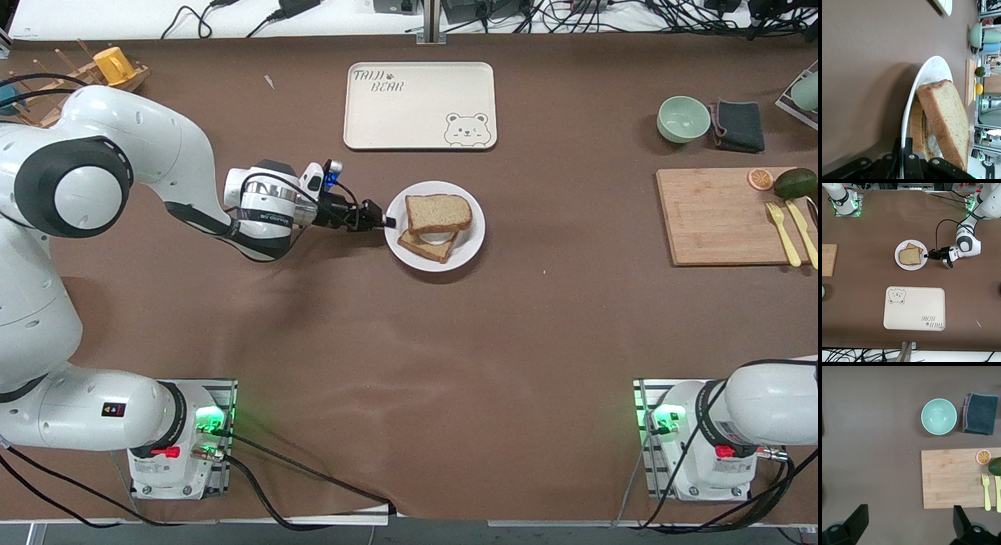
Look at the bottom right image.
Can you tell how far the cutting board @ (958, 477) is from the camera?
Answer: 54.8 cm
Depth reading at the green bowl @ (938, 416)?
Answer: 52.0 cm
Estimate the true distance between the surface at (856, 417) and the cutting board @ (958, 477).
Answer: 45.5 cm
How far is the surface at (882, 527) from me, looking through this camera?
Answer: 63.1 cm
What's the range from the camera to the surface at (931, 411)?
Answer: 51.2 cm
